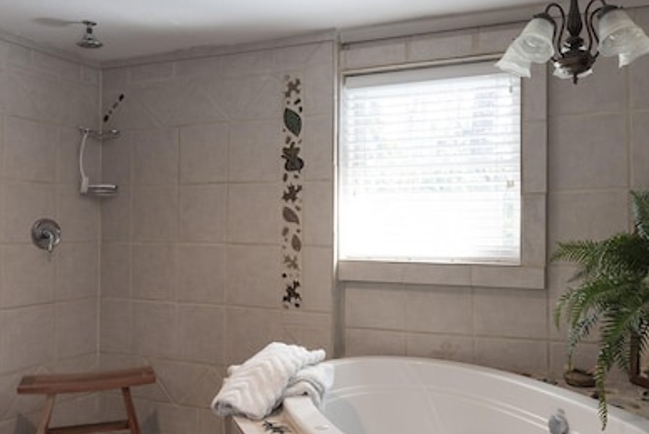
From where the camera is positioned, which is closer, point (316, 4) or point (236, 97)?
point (316, 4)

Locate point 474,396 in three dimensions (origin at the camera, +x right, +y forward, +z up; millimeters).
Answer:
(632, 2270, -755)

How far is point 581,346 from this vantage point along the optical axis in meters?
2.32

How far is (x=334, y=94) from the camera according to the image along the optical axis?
2.79 meters

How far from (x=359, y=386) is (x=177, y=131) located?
172 centimetres

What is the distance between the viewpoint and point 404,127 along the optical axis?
108 inches

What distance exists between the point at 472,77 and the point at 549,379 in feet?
4.56

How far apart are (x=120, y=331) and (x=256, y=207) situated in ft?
3.70

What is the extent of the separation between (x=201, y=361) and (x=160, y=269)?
56 cm

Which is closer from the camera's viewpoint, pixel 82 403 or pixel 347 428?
pixel 347 428

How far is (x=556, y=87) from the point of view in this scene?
2451 millimetres

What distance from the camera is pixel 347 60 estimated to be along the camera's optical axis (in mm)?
2832

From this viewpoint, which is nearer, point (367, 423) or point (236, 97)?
point (367, 423)

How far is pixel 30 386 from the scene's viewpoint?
2512 mm

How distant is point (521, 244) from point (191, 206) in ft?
5.71

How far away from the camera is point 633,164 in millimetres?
2305

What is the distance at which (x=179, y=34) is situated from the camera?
289 cm

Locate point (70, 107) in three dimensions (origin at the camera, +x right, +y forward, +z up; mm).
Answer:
(-1395, 3224, 594)

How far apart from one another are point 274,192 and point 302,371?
108 centimetres

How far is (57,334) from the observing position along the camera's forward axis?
3.08 m

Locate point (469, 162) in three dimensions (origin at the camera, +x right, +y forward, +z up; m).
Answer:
(0.68, 2.59, 0.25)
